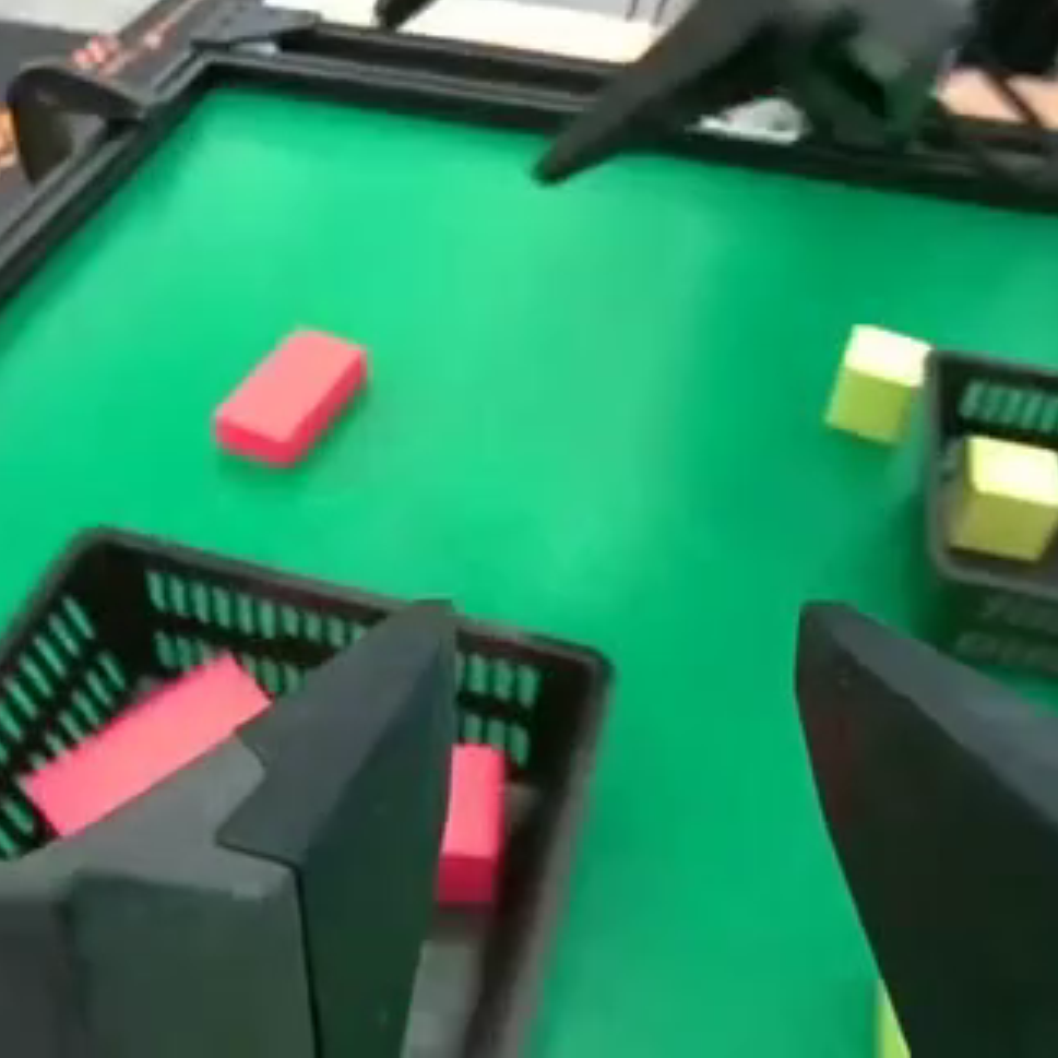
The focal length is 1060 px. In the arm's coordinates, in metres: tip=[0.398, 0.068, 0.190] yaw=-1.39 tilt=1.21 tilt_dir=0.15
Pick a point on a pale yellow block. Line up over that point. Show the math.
Pale yellow block: pixel (886, 355)
Where the gripper would land: below the image
Offset right in the image: about 0.143 m
Offset up in the image: about 0.284 m
Image right, in the arm's axes = (cos(yaw), sin(yaw)) = (cos(-1.39), sin(-1.39)) = (0.180, -0.984)
Image up, in the arm's axes = (-sin(yaw), cos(yaw)) = (0.984, 0.180)
Move = offset right * image right + offset up * image up = 0.143 * (0.180, -0.984) + 0.284 * (0.984, 0.180) = (0.305, -0.090) m
New position = tip + move = (0.398, 0.068) + (0.305, -0.090) = (0.703, -0.022) m
Distance to move = sqrt(0.305^2 + (-0.090)^2) = 0.318 m
Already lined up (within 0.02 m)? 0.318 >= 0.02, so no
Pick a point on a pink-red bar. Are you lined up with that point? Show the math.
Pink-red bar: pixel (273, 417)
Where the gripper would land: below the image
Offset right in the image: about -0.096 m
Offset up in the image: about 0.250 m
Image right, in the arm's axes = (cos(yaw), sin(yaw)) = (cos(-1.39), sin(-1.39)) = (0.180, -0.984)
Image up, in the arm's axes = (-sin(yaw), cos(yaw)) = (0.984, 0.180)
Move = offset right * image right + offset up * image up = -0.096 * (0.180, -0.984) + 0.250 * (0.984, 0.180) = (0.229, 0.139) m
New position = tip + move = (0.398, 0.068) + (0.229, 0.139) = (0.627, 0.207) m
Distance to move = sqrt(0.229^2 + 0.139^2) = 0.268 m
Lined up (within 0.02 m)? 0.268 >= 0.02, so no
